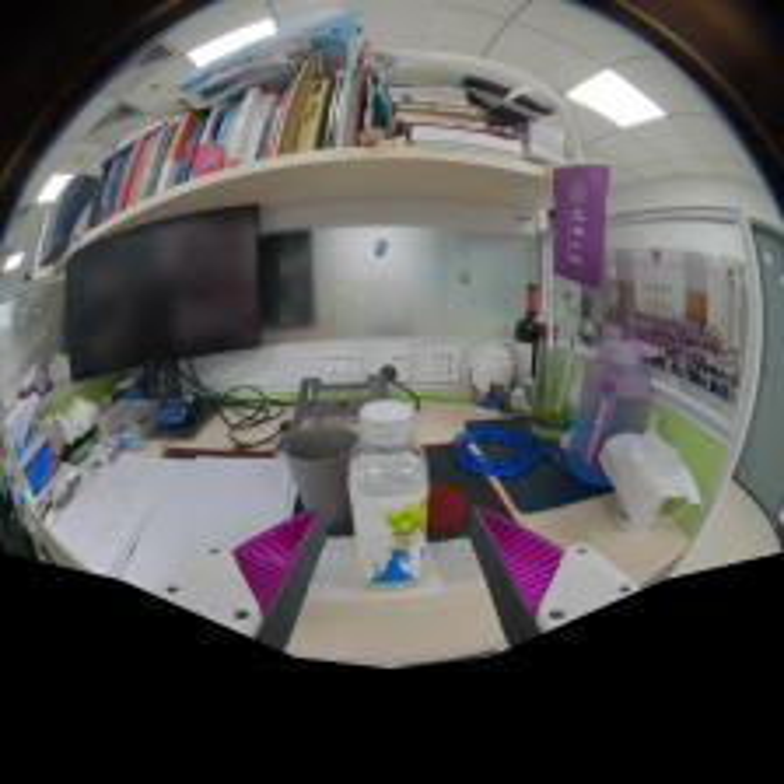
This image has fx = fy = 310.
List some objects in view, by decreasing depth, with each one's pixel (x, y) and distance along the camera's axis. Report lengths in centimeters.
- wine bottle: [526, 334]; 62.2 cm
- blue cable coil: [526, 449]; 48.4 cm
- black mouse pad: [547, 484]; 39.1 cm
- black mouse pad: [456, 491]; 38.9 cm
- gray cup: [316, 456]; 36.8 cm
- white paper sheet: [215, 502]; 34.5 cm
- purple pennant: [582, 194]; 30.5 cm
- white paper sheet: [337, 572]; 26.3 cm
- clear plastic bottle: [390, 484]; 19.6 cm

